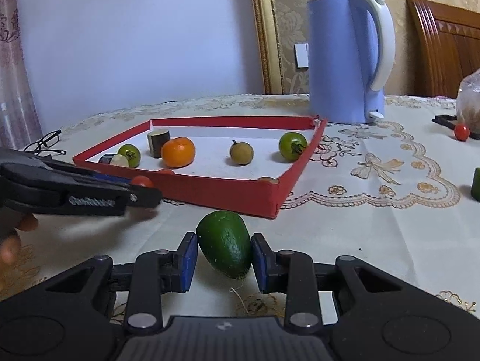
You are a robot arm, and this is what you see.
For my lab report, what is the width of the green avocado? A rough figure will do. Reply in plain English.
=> I'd say 1 inch.
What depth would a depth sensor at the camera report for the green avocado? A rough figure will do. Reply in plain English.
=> Maybe 5 inches.
